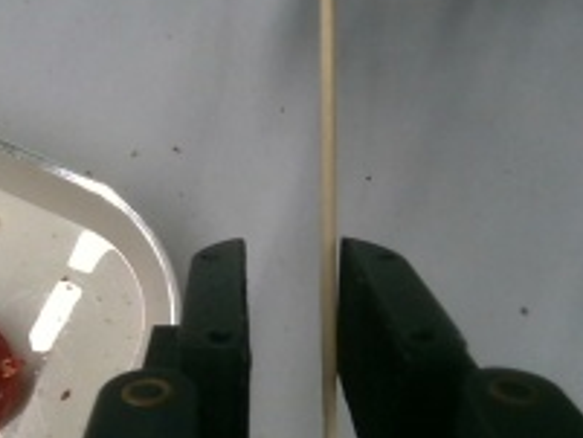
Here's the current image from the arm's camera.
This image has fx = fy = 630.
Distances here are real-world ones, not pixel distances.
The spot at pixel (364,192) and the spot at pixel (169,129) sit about 48 millimetres from each other.
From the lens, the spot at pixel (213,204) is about 145 millimetres away.
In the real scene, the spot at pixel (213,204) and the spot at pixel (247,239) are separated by 11 millimetres, point to point.
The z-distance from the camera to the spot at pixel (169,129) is 146 millimetres.
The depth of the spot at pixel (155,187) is 144 millimetres.
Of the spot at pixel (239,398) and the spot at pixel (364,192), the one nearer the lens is the spot at pixel (239,398).
